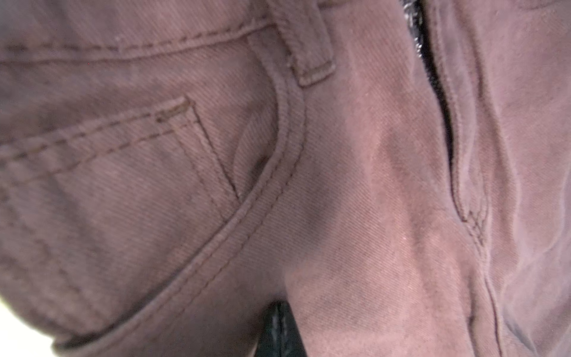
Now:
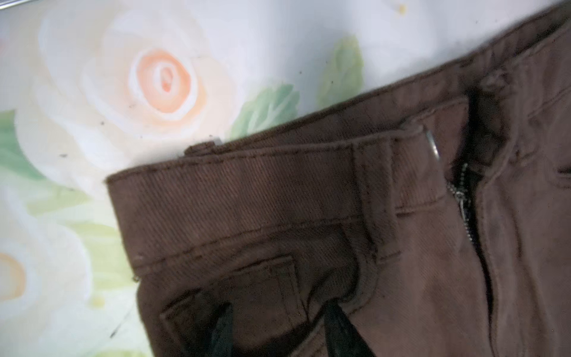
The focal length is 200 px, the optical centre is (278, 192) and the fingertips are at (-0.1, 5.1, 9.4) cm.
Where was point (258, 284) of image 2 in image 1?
[139, 145]
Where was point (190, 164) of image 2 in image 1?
out of view
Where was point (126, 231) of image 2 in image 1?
out of view
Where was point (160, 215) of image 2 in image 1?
out of view
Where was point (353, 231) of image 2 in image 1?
[262, 42]
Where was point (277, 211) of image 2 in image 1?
[139, 17]
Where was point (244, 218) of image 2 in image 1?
[77, 21]
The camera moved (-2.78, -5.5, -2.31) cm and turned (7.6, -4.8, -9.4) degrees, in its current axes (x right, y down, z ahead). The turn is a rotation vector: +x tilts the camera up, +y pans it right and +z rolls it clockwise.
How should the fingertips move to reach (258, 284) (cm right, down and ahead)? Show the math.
Match in image 1: (139, 145)
Lens distortion: small
Without the rotation = (139, 145) rotated by (-7.6, 4.8, 9.4) degrees = (172, 155)
Shift in y = 155 - 284 = -129 px
Pixels from centre = 155 - 192 = -37 px
Depth = (focal length · move down - pixels from centre · move ahead) / shift = (200 · (-5.5) - (-37) · (-2.31)) / (-129) = (-1100 - 85.47) / (-129) = -1185.47 / (-129) = 9.2 cm
Right of the camera ≈ -0.9 cm
Down from the camera ≈ 3.9 cm
From the fingertips = (right, down, depth) - fingertips = (-0.9, 3.9, 9.2) - (-0.1, 5.1, 9.4) = (-0.8, -1.2, -0.2) cm
Between the fingers? maybe
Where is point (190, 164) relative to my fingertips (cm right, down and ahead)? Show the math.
Match in image 1: out of view, so can't triangulate
Depth by eye ≈ 8.3 cm
Right of the camera = (x - centre x) · depth / focal length = (190 - 278) · 8.3 / 200 = -3.7 cm
Down from the camera = (y - centre y) · depth / focal length = (164 - 192) · 8.3 / 200 = -1.2 cm
From the fingertips = (right, down, depth) - fingertips = (-3.7, -1.2, 8.3) - (-0.1, 5.1, 9.4) = (-3.6, -6.3, -1.1) cm
Between the fingers? no
